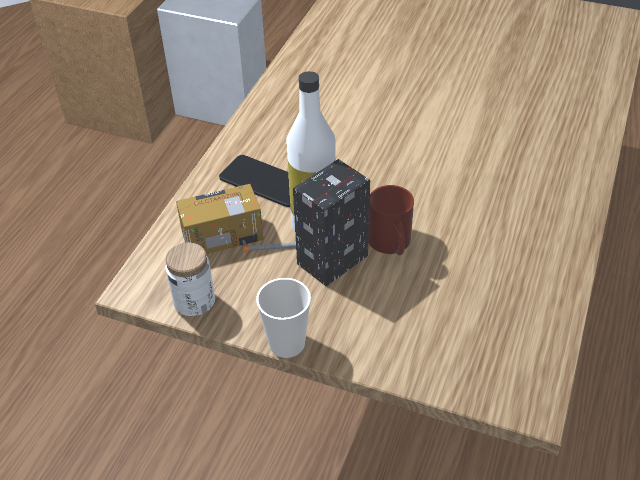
What distance separates the jar at (190, 279) from the camera, in feet? Roughly 4.1 feet.
Depth-wise, which is further back, the cup at (284, 305) or the phone at (260, 178)? Probably the phone.
For my depth test, please say which of the box at (331, 221) and point (243, 383) is the farther object. Point (243, 383) is the farther one.
Tell me how far into the scene point (488, 423) sits, measured from the camera. In feet, please. It's roughly 3.8 feet from the lens.
